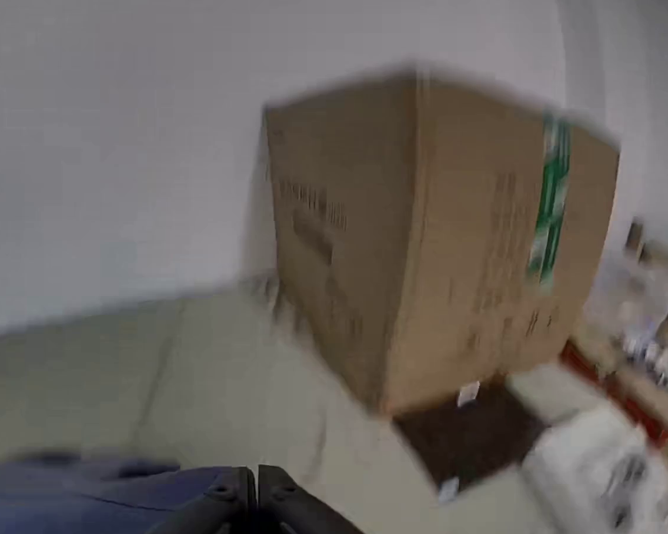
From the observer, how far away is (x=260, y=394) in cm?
51.7

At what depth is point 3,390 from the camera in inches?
16.74

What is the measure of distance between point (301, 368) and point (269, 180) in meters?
0.527

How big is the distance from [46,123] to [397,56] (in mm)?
956

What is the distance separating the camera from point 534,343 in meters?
0.575

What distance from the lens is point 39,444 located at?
1.101ft

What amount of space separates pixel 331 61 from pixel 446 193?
676mm

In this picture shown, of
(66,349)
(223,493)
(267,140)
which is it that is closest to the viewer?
(223,493)

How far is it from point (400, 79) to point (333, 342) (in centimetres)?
45.8

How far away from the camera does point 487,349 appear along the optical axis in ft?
1.683

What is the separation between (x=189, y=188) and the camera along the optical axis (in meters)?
0.793

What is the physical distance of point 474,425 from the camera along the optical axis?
1.571ft

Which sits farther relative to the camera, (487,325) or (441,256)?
(487,325)

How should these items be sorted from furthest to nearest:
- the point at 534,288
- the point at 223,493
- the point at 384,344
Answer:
1. the point at 534,288
2. the point at 384,344
3. the point at 223,493

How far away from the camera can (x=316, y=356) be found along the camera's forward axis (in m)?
0.623

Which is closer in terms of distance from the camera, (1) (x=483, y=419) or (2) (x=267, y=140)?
(1) (x=483, y=419)

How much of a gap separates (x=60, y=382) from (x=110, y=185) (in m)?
0.497

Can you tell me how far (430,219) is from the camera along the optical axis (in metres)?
0.368

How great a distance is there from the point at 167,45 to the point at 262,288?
2.242 ft

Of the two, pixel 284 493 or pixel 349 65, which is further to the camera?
pixel 349 65

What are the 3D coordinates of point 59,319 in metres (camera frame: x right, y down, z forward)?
(-0.756, 0.116, 0.700)

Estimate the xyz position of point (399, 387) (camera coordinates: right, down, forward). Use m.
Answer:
(0.103, 0.172, 0.472)

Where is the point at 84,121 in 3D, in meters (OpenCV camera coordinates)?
(-0.559, -0.391, 0.611)
